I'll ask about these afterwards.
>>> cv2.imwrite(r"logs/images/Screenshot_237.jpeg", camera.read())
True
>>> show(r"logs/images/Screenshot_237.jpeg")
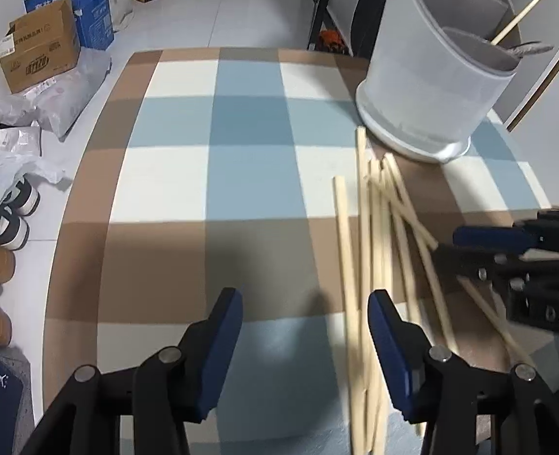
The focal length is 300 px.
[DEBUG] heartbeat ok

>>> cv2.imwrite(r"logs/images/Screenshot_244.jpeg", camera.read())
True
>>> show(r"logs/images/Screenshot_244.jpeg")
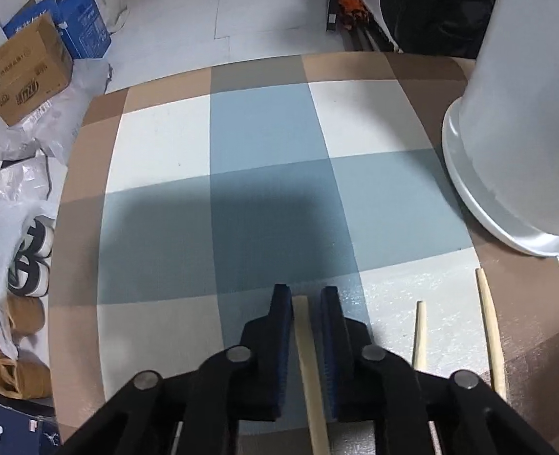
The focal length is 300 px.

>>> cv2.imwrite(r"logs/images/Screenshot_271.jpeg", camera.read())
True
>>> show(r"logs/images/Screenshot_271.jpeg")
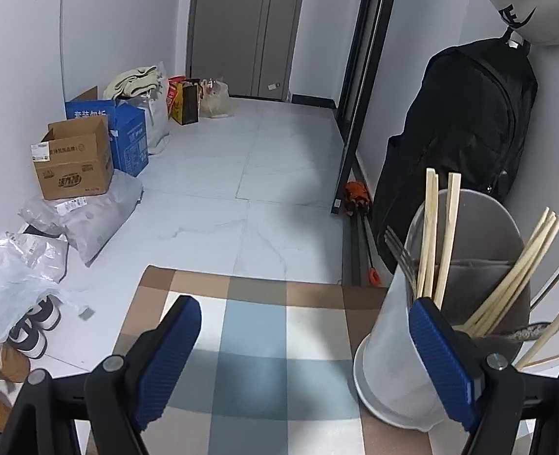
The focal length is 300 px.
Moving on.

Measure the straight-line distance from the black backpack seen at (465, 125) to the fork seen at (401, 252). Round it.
Roughly 12 in.
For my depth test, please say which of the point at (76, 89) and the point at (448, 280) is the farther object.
The point at (76, 89).
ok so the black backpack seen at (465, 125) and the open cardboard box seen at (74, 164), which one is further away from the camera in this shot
The open cardboard box.
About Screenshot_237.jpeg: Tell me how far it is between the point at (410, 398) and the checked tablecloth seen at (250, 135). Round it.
Roughly 8 in.
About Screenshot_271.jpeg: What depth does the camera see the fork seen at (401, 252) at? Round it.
Roughly 6 in.
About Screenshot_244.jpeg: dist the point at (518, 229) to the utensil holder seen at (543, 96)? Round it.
Roughly 3 in.
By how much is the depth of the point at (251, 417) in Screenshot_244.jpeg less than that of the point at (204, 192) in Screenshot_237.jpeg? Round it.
5 in.
